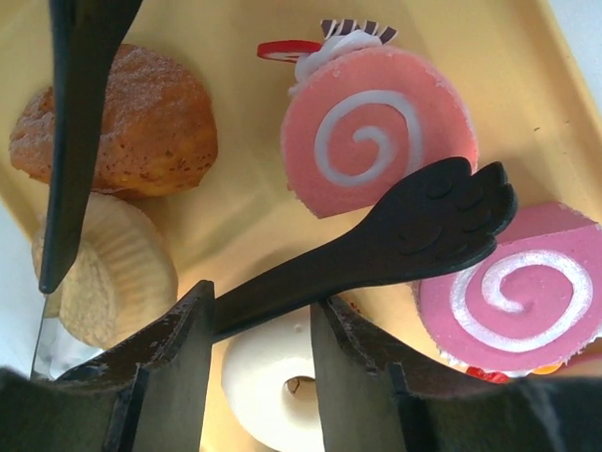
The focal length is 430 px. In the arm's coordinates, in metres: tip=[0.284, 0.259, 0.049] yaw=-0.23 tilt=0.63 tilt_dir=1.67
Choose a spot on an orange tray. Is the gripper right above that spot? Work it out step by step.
Orange tray: at (236, 224)
Where the gripper would land: (262, 287)
Offset right in the image ≈ -0.023 m
Offset up in the image ≈ 0.010 m
Image right, in the arm's axes = (cos(yaw), sin(yaw)) = (cos(-0.23), sin(-0.23)) = (0.974, -0.228)
Image up, in the arm's axes = (-sin(yaw), cos(yaw)) = (0.228, 0.974)
Move = offset right · image right + offset up · image up = -0.023 · (0.974, -0.228) + 0.010 · (0.228, 0.974) = (-0.020, 0.015) m
Goal = tip + move = (0.284, 0.259) + (-0.020, 0.015) = (0.264, 0.274) m
Length of the move = √((-0.020)² + 0.015²) = 0.025 m
Lined up (within 0.02 m)? 0.025 ≥ 0.02, so no
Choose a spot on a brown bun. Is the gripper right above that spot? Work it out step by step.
Brown bun: at (156, 156)
Where the gripper would land: (262, 287)
Offset right in the image ≈ -0.047 m
Offset up in the image ≈ 0.041 m
Image right, in the arm's axes = (cos(yaw), sin(yaw)) = (cos(-0.23), sin(-0.23)) = (0.974, -0.228)
Image up, in the arm's axes = (-sin(yaw), cos(yaw)) = (0.228, 0.974)
Move = offset right · image right + offset up · image up = -0.047 · (0.974, -0.228) + 0.041 · (0.228, 0.974) = (-0.036, 0.051) m
Goal = tip + move = (0.284, 0.259) + (-0.036, 0.051) = (0.248, 0.310) m
Length of the move = √((-0.036)² + 0.051²) = 0.062 m
Lined up (within 0.02 m)? 0.062 ≥ 0.02, so no
